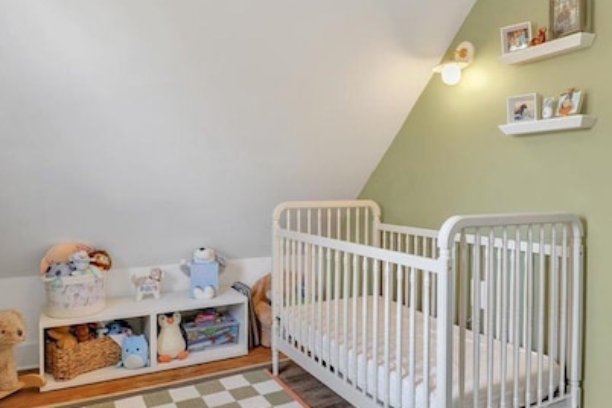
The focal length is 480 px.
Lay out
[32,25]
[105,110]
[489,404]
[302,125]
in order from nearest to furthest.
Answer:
[489,404]
[32,25]
[105,110]
[302,125]

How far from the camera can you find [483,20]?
242 centimetres

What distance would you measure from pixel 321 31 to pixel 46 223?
1.91 m

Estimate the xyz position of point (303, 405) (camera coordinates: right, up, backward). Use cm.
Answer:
(-1, -103, -242)

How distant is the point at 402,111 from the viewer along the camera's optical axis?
2951 mm

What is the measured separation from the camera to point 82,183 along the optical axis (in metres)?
2.69

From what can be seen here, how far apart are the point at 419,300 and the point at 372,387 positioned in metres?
1.22

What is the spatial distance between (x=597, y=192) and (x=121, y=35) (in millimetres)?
2060

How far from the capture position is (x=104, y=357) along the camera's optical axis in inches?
114

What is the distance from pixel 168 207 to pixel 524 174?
205cm

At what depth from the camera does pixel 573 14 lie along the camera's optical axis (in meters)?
1.90

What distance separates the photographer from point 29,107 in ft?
7.33

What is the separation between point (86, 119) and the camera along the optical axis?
2362 mm

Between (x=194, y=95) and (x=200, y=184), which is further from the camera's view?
(x=200, y=184)

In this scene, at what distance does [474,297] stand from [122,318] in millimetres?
2255

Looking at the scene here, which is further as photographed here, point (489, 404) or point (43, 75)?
point (43, 75)

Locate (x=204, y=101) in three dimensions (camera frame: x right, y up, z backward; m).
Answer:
(-0.51, 0.52, -2.46)

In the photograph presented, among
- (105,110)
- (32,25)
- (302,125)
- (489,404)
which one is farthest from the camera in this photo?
(302,125)

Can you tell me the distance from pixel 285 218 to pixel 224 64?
4.22 ft

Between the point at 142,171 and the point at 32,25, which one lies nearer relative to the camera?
the point at 32,25

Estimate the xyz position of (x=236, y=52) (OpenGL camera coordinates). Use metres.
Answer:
(-0.32, 0.71, -2.30)

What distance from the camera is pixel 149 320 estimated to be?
117 inches

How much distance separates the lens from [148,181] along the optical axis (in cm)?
281
